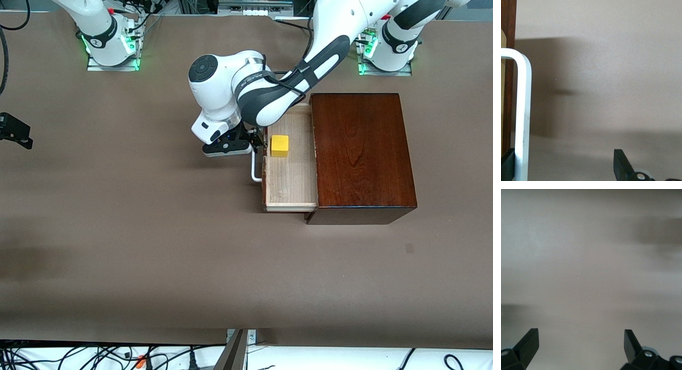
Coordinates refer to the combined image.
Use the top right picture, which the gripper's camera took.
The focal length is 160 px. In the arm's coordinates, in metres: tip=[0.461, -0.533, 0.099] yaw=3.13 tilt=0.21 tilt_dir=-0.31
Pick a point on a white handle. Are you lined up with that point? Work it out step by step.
White handle: at (523, 115)
Where the gripper would land: (583, 127)
Error right in the picture ~ -0.027 m
Error up in the picture ~ 0.045 m
Picture right, in the arm's axes = (cos(yaw), sin(yaw)) = (cos(3.13), sin(3.13)) = (-1.000, 0.012)
Picture up, in the arm's axes = (-sin(yaw), cos(yaw)) = (-0.012, -1.000)
Move = error right * picture right + error up * picture up = -0.027 * (-1.000, 0.012) + 0.045 * (-0.012, -1.000) = (0.026, -0.045) m
New position = tip + move = (0.461, -0.533) + (0.026, -0.045) = (0.487, -0.578) m
Distance to move = sqrt(0.026**2 + (-0.045)**2) = 0.052 m
Lined up (within 0.02 m)? 0.052 >= 0.02, so no
